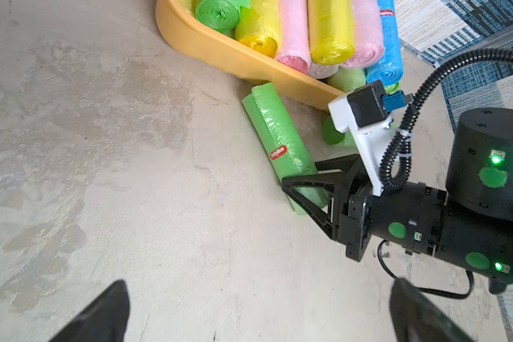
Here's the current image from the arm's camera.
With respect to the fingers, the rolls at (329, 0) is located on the right.
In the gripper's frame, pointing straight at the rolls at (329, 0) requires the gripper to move up.
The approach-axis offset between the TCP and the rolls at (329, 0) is 26.6 cm.
